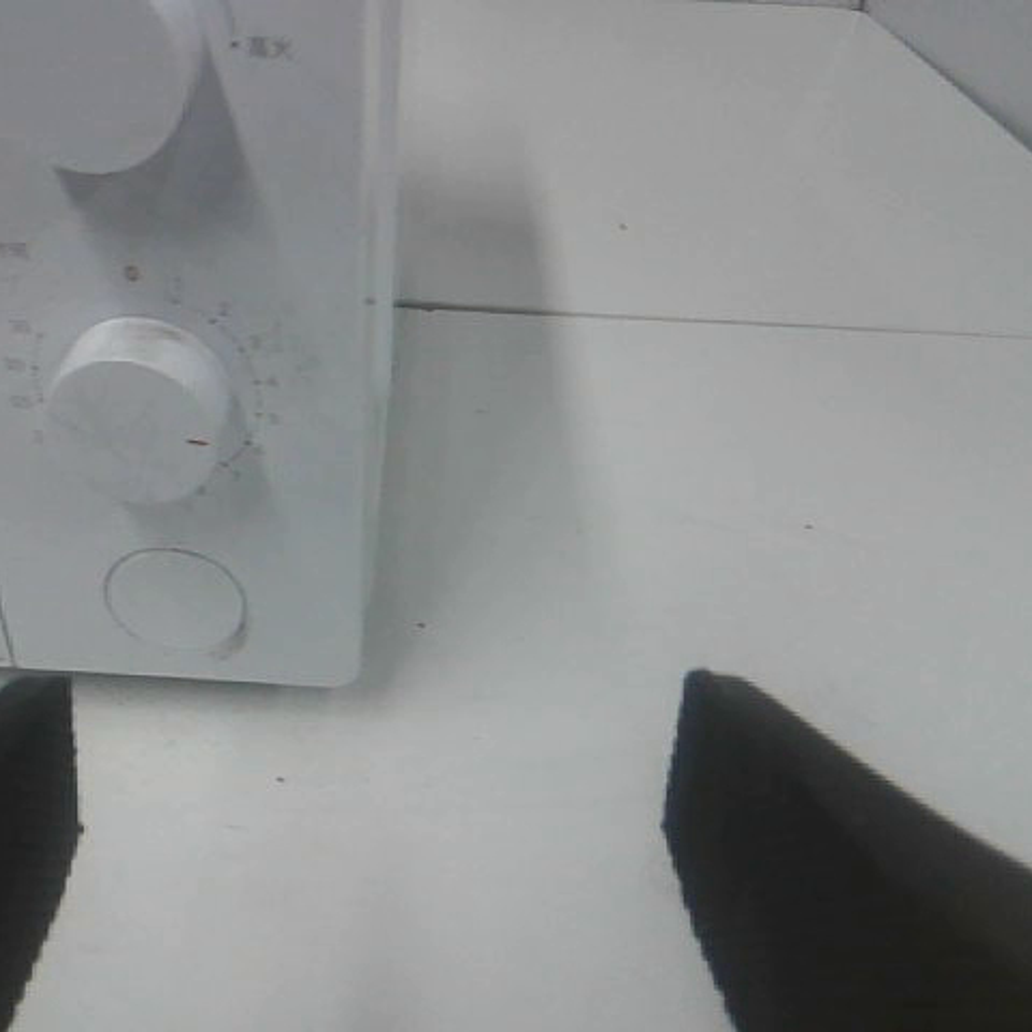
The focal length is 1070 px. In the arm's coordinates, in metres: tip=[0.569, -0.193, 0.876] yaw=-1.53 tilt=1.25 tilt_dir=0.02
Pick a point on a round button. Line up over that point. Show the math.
Round button: at (177, 603)
Spot straight below the gripper: below the image
Offset right in the image ≈ -0.040 m
Offset up in the image ≈ 0.118 m
Image right, in the arm's axes = (cos(yaw), sin(yaw)) = (cos(-1.53), sin(-1.53)) = (0.041, -0.999)
Image up, in the arm's axes = (-sin(yaw), cos(yaw)) = (0.999, 0.041)
Move = offset right * image right + offset up * image up = -0.040 * (0.041, -0.999) + 0.118 * (0.999, 0.041) = (0.116, 0.045) m
New position = tip + move = (0.569, -0.193) + (0.116, 0.045) = (0.685, -0.148) m
Length of the move = sqrt(0.116^2 + 0.045^2) = 0.124 m
Lined up before moving (within 0.02 m)? 0.124 >= 0.02, so no
